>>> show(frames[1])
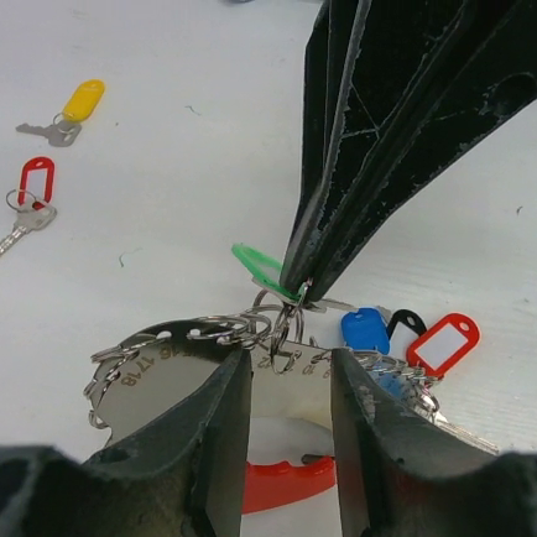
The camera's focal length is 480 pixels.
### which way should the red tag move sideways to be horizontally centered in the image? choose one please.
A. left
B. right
A

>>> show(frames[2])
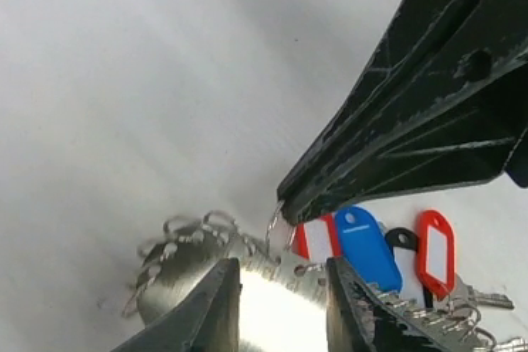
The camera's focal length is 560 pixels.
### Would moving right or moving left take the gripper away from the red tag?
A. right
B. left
B

